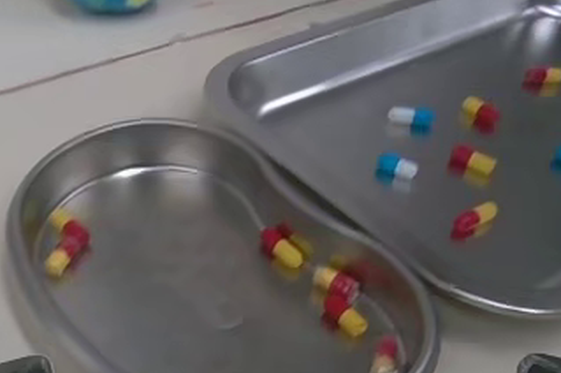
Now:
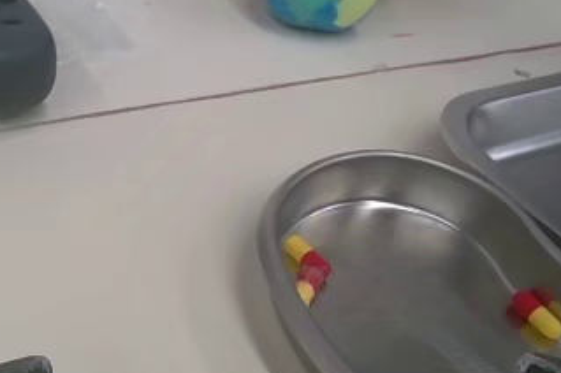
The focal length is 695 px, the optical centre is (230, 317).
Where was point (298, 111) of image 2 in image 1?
[85, 93]
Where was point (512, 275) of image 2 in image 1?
[262, 214]
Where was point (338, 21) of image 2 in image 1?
[130, 2]
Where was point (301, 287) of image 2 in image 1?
[56, 259]
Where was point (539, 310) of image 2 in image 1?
[280, 243]
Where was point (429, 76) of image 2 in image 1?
[222, 41]
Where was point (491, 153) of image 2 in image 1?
[259, 106]
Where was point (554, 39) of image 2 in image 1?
out of view
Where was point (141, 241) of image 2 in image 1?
out of view
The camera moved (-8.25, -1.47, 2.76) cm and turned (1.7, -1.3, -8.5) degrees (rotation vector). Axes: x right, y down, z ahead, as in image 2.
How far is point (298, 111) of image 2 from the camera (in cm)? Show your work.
Match in image 1: (85, 93)
Lens distortion: small
Corrected for the turn = (85, 93) rotated by (-1.7, 1.3, 8.5) degrees = (135, 99)
Shift in x = 135 - 298 = -163 px
Pixels from centre = 135 - 230 = -95 px
Depth = (focal length * move right - pixels from centre * move ahead) / shift = (695 * (-8.25) - (-95) * 2.76) / (-163) = (-5733.75 - (-262.2)) / (-163) = -5471.55 / (-163) = 33.6 cm
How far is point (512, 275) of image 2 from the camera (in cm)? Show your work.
Match in image 1: (262, 214)
Lens distortion: small
Corrected for the turn = (262, 214) rotated by (-1.7, 1.3, 8.5) degrees = (291, 242)
Shift in x = 291 - 512 = -221 px
Pixels from centre = 291 - 230 = 61 px
Depth = (focal length * move right - pixels from centre * move ahead) / shift = (695 * (-8.25) - 61 * 2.76) / (-221) = (-5733.75 - 168.36) / (-221) = -5902.11 / (-221) = 26.7 cm
